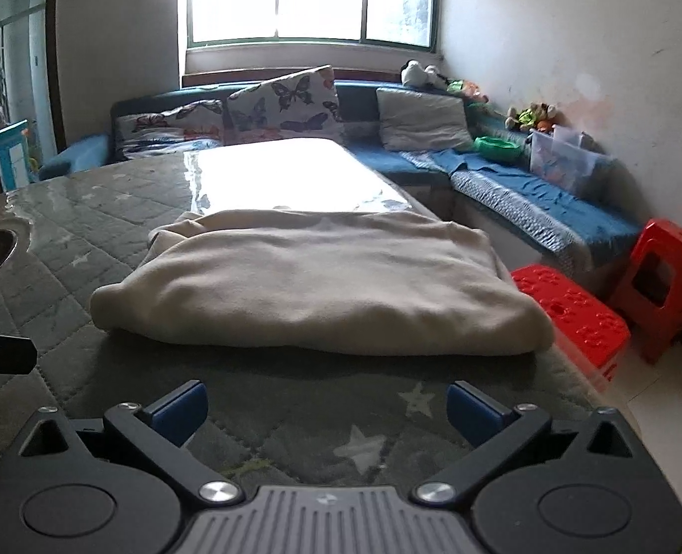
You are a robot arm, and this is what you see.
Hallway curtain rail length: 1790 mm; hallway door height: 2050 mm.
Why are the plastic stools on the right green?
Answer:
The plastic stools on the right are red, not green.
checking depth order, the spot at column 329, row 227 or the garment near column 322, row 284 nearer the camera?
Answer:
The garment near column 322, row 284.
Range to the spot near column 77, row 298 in centimetres?
Answer:
24.1 cm.
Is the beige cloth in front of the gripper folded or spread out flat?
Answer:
The beige cloth is folded into a bundle.
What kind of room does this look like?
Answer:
A living room
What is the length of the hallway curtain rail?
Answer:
1790 mm
Which is closer to where the photo was taken from, the spot at column 345, row 324 or the blue sofa near column 501, row 184?
Answer:
The spot at column 345, row 324.
